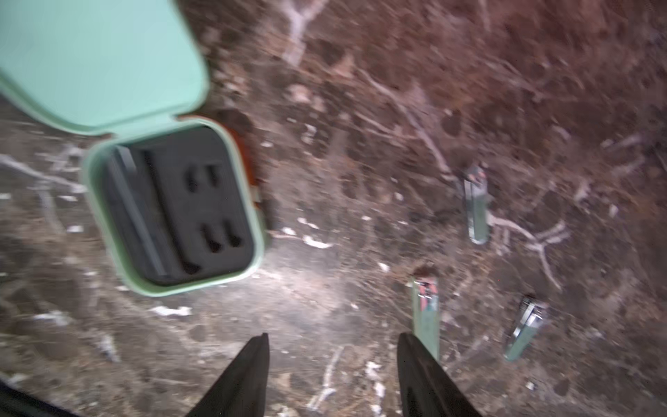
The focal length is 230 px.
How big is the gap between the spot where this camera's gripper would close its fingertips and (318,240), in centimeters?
9.5

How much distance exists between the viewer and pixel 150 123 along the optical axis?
5.86 inches

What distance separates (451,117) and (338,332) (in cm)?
18.1

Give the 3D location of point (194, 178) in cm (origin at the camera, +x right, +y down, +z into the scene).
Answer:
(-9.5, -2.3, 16.2)

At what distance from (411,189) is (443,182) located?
24 mm

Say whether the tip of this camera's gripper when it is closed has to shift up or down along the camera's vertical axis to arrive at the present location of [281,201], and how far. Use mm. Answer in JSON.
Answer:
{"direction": "up", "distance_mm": 59}

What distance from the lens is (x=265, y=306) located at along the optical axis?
7.69 inches

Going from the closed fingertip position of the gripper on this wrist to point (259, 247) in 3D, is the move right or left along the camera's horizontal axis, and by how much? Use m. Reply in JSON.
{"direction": "left", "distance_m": 0.051}

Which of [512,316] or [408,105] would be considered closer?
[408,105]

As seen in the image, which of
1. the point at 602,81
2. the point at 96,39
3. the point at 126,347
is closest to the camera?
the point at 96,39

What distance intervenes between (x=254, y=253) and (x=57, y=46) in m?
0.166

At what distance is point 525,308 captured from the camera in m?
0.197

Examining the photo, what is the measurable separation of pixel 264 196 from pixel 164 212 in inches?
2.74

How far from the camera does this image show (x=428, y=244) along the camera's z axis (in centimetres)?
18.6

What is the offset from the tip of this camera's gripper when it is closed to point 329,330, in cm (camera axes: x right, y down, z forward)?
(-0.1, 4.3, 10.5)

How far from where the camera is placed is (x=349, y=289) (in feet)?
0.633

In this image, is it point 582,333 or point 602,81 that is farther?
point 582,333

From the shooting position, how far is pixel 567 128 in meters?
0.170

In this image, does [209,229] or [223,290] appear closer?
[209,229]

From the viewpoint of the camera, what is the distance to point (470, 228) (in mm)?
184

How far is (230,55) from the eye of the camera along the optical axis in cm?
15.9

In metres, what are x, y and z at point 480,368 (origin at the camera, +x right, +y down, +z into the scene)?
(0.135, 0.129, 0.209)

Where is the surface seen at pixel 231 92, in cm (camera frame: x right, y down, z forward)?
(-6.9, -7.9, 16.3)

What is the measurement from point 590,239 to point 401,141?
0.171 meters

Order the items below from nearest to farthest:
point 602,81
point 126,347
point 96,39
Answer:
point 96,39 → point 602,81 → point 126,347

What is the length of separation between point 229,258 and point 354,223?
97 millimetres

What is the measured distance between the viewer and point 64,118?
0.493 feet
